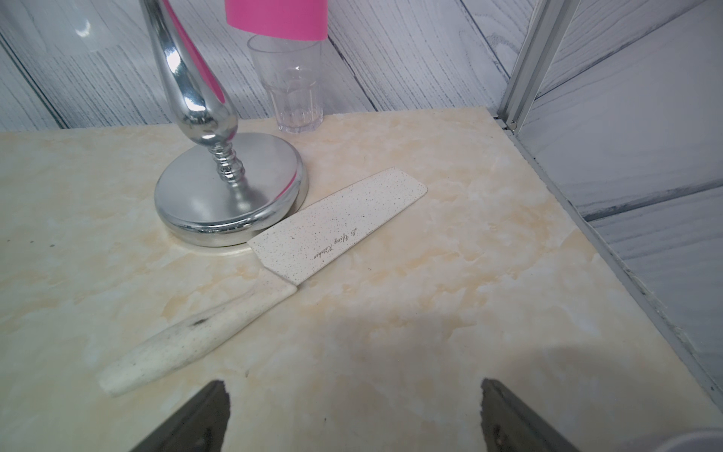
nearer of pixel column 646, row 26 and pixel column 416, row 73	Pixel column 646, row 26.
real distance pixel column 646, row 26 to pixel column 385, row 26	27.2 cm.
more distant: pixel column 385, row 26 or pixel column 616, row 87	Pixel column 385, row 26.
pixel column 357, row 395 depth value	15.4 cm.
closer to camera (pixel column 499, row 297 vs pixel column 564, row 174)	Pixel column 499, row 297.
